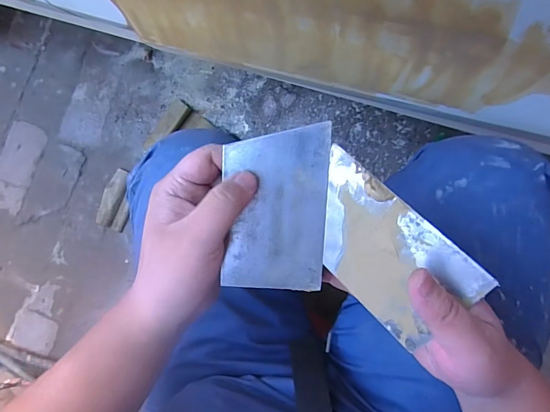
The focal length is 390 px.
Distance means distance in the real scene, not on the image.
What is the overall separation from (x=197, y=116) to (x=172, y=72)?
4.67 inches

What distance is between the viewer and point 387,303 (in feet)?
0.857

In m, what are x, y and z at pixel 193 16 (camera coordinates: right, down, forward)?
(-0.089, -0.206, 0.417)

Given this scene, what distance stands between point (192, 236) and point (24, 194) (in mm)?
885

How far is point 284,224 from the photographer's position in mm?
278

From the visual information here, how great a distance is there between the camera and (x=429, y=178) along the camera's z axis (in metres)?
0.342

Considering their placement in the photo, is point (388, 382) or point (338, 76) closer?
point (388, 382)

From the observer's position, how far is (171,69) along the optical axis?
88.4 centimetres

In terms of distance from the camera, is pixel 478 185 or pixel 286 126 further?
pixel 286 126

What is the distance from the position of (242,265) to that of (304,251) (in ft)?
0.151

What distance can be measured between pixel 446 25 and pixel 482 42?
36 millimetres

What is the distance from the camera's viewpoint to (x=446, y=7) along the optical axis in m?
0.285

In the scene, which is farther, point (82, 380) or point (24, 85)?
point (24, 85)

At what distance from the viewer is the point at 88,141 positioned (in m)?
0.910

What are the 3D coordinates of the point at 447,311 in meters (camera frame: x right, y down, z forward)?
(0.097, 0.060, 0.217)

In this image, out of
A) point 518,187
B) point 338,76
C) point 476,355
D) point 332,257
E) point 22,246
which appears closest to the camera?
point 476,355

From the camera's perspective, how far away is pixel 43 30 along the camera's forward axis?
0.956 meters

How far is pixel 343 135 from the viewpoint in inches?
31.21

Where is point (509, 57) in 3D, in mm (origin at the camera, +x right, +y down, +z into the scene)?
(200, -127, 329)

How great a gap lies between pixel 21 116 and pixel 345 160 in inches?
39.07

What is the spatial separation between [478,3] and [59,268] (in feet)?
3.091

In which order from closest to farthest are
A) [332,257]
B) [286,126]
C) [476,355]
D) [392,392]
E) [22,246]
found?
1. [476,355]
2. [332,257]
3. [392,392]
4. [286,126]
5. [22,246]

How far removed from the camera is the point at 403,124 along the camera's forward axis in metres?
0.756
